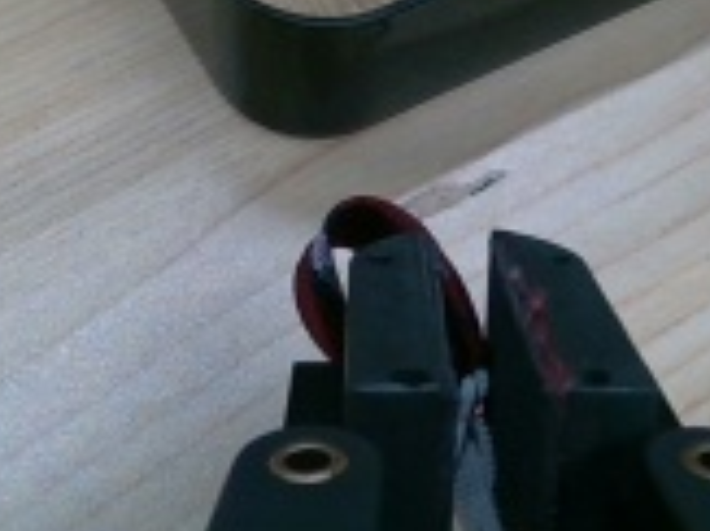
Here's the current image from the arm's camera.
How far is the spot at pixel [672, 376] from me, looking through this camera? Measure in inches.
roughly 5.8 inches
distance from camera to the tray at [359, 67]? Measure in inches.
roughly 5.6 inches
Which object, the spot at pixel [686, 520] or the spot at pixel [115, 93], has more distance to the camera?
the spot at pixel [115, 93]
